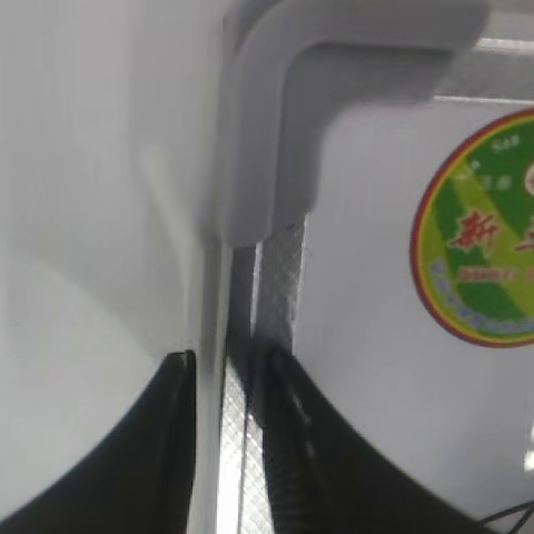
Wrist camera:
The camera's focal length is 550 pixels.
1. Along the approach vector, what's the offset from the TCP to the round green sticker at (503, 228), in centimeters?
Approximately 1.7 cm
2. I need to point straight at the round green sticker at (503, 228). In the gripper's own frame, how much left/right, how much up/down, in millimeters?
Right 60 mm, up 36 mm
